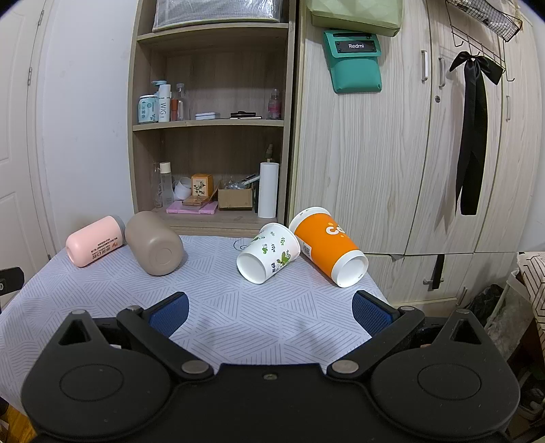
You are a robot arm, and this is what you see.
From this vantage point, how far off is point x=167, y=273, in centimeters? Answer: 35.9 centimeters.
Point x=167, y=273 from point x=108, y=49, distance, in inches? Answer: I get 47.3 inches.
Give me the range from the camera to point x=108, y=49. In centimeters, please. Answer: The depth is 76.8 centimeters.
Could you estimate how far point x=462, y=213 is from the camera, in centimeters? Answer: About 58.8 centimeters.
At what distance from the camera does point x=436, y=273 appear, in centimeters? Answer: About 77.7 centimeters from the camera.
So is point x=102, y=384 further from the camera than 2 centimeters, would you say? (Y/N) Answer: Y
